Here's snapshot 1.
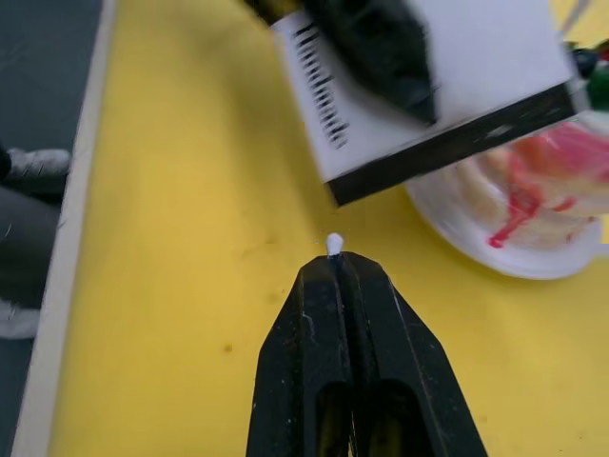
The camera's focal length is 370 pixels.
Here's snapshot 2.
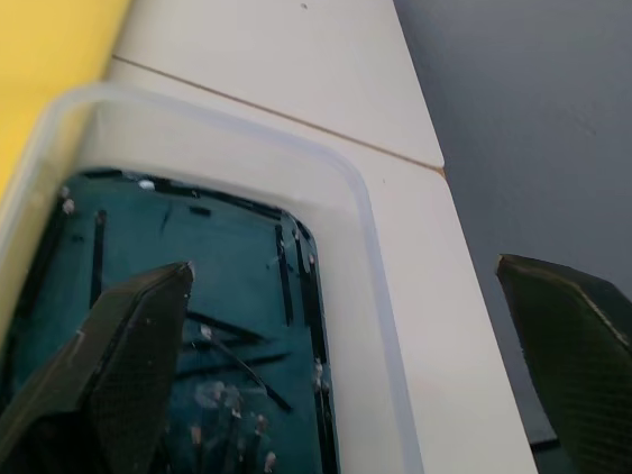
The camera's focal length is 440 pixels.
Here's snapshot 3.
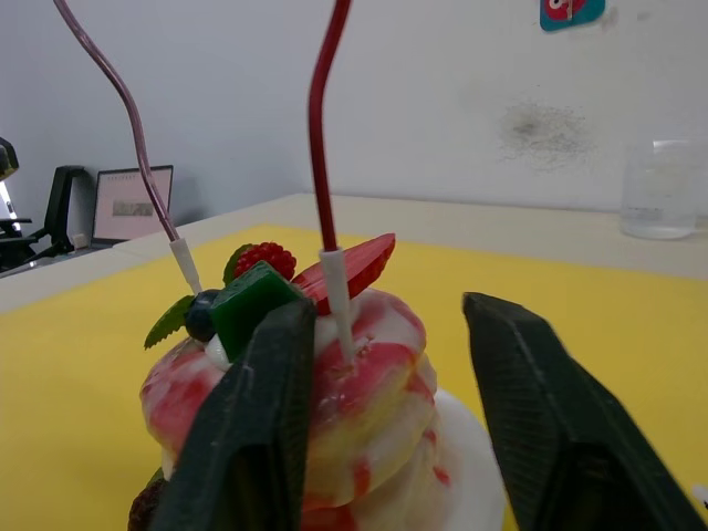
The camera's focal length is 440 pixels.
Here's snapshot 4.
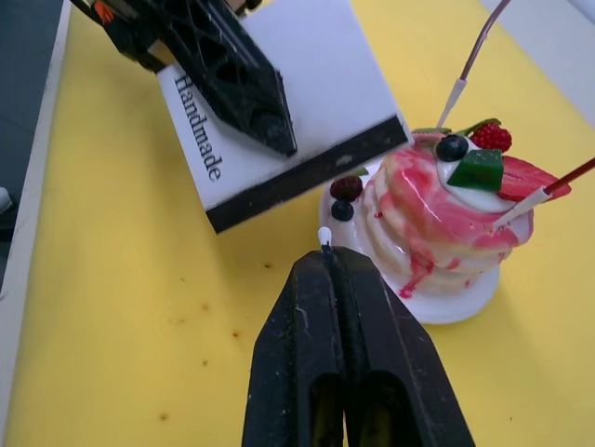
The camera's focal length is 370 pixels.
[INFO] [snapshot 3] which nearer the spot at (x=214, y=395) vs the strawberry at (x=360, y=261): the spot at (x=214, y=395)
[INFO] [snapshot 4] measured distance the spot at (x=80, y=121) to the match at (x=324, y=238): 23.4 cm
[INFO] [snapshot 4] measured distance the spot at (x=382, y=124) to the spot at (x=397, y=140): 0.8 cm
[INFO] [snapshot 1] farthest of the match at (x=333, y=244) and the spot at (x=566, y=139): the spot at (x=566, y=139)
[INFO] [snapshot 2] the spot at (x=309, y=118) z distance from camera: 33.4 cm
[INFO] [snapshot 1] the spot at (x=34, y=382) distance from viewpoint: 13.9 cm
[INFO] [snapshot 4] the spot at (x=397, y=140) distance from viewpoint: 13.5 cm
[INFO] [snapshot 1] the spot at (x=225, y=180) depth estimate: 18.7 cm
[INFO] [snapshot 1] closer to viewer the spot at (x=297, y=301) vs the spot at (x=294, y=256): the spot at (x=297, y=301)
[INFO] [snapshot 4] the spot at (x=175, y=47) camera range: 13.4 cm
